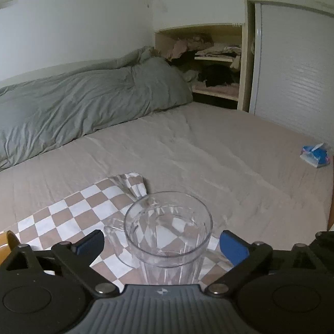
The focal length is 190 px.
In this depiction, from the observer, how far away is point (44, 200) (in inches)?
19.03

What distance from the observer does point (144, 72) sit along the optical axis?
4.102 feet

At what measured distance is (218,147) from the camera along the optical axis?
0.744 meters

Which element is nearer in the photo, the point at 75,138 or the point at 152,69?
the point at 75,138

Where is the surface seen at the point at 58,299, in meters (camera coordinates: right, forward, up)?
(-0.036, 0.045, -0.043)

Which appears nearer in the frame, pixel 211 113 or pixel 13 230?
pixel 13 230

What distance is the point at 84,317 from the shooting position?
4.0cm

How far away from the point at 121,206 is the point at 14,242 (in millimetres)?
209

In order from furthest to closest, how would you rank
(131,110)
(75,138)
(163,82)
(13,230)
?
(163,82) > (131,110) > (75,138) > (13,230)

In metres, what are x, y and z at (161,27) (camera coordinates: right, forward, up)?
(-0.042, 1.307, 1.186)

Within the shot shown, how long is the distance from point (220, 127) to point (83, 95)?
75.0 cm

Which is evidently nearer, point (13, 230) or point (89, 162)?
point (13, 230)

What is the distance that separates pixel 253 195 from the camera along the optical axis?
492mm

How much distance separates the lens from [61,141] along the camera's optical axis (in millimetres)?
819

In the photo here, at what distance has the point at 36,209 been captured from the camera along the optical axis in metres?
0.447

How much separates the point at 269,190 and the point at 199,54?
117.4 centimetres

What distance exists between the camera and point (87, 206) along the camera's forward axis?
1.129 feet

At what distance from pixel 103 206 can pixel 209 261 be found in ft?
0.713

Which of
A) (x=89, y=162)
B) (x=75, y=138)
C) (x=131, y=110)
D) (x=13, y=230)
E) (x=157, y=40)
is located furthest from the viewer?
(x=157, y=40)

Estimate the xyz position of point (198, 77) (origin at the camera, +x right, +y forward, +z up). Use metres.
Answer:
(0.256, 1.461, 0.748)

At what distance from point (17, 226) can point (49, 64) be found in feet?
3.682

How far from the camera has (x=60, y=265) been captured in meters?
0.074

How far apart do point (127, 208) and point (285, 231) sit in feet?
1.178
